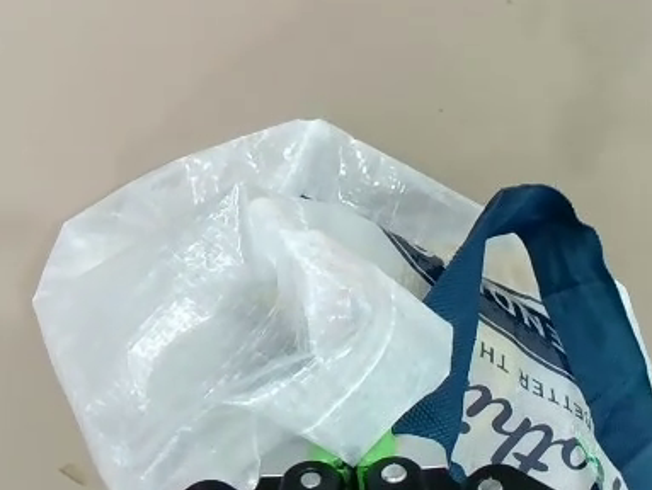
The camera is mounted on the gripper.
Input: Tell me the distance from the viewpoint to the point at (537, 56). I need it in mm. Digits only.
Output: 351
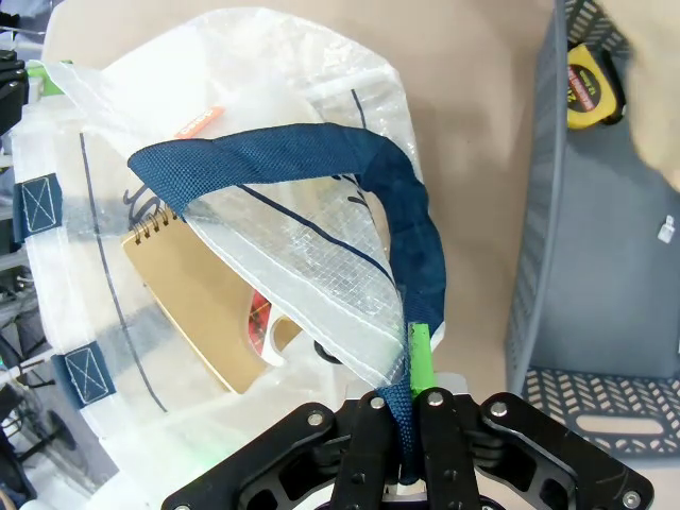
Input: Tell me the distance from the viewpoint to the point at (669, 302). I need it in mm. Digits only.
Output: 268
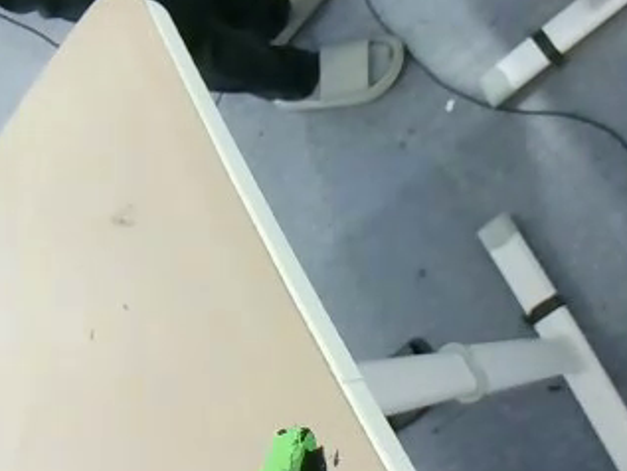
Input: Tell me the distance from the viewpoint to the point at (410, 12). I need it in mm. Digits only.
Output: 1261
